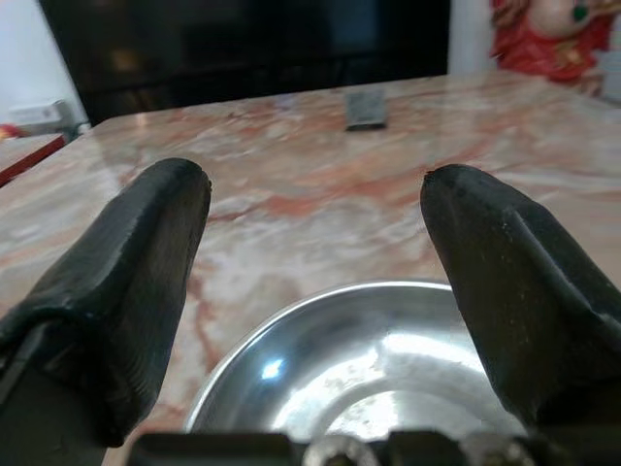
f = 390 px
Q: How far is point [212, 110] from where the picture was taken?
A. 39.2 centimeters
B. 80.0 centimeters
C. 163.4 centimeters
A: B.
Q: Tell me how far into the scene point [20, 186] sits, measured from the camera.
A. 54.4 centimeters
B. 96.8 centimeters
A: A.
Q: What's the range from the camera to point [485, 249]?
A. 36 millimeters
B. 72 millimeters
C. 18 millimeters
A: B.
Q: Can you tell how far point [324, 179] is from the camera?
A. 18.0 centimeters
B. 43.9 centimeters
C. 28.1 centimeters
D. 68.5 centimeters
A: B.
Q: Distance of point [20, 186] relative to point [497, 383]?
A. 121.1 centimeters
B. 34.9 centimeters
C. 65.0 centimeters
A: C.
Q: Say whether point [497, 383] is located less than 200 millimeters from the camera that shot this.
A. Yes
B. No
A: A.
